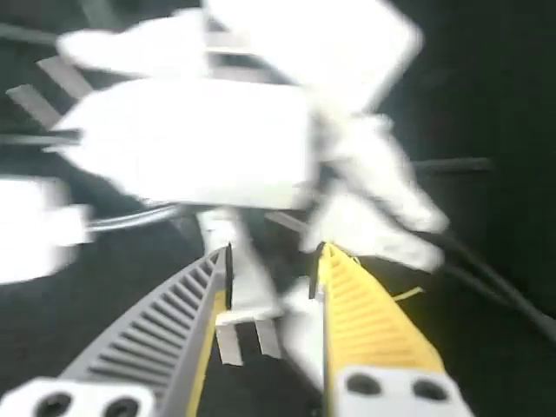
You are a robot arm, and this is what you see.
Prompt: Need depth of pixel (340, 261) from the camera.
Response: 11.6 centimeters

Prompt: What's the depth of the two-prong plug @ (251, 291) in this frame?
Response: 13.2 centimeters

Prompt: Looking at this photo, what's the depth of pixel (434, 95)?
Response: 12.4 centimeters

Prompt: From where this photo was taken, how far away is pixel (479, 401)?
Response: 14.5 centimeters

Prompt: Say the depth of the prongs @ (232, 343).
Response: 13.5 centimeters

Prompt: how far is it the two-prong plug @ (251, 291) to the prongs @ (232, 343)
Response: 2.0 centimeters

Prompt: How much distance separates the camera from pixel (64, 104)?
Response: 11.7 centimeters

